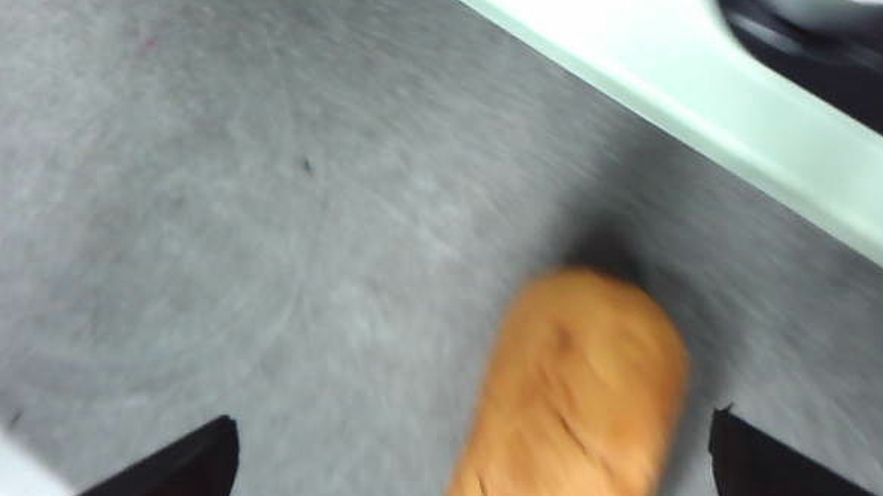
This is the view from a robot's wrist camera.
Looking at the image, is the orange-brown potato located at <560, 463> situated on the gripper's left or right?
Right!
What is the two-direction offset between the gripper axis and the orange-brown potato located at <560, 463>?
Move 1.9 cm right and 2.5 cm down.
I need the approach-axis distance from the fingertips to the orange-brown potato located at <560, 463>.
That'd be 1 inch.
